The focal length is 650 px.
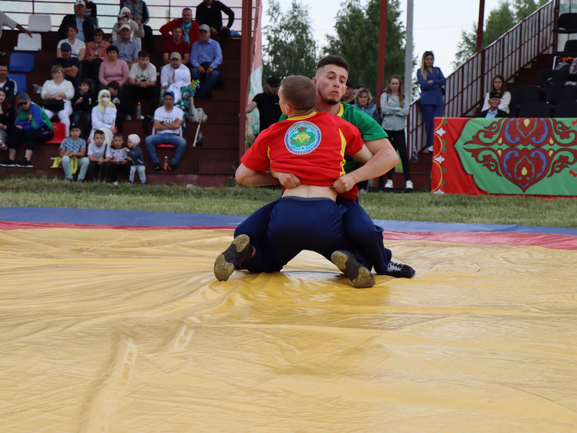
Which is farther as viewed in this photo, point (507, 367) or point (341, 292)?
point (341, 292)

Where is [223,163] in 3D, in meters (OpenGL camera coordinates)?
(-0.95, 0.77, -9.51)

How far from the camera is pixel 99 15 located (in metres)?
13.5

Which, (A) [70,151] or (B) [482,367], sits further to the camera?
(A) [70,151]

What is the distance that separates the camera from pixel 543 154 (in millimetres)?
7910

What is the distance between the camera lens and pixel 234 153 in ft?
32.2

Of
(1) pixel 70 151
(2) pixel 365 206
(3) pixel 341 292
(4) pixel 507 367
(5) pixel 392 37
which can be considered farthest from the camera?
(5) pixel 392 37

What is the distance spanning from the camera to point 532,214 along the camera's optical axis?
660 centimetres

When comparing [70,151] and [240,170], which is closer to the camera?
[240,170]

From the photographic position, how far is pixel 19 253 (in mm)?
3516

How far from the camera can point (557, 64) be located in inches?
471

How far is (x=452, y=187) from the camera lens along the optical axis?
8.36 m

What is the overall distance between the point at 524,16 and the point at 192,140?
1557 inches

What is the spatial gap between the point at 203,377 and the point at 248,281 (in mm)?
1185

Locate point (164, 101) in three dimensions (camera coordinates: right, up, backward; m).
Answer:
(-1.78, 1.65, -9.36)

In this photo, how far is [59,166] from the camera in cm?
928

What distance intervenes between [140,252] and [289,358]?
2130mm

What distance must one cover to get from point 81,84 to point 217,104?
7.11ft

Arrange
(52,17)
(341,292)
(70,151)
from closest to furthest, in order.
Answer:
(341,292)
(70,151)
(52,17)

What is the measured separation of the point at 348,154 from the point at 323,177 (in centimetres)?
23

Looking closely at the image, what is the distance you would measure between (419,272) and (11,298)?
182 cm

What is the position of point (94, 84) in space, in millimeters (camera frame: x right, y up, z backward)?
(-2912, 1982, -9762)

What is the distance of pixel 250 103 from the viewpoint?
9234 millimetres
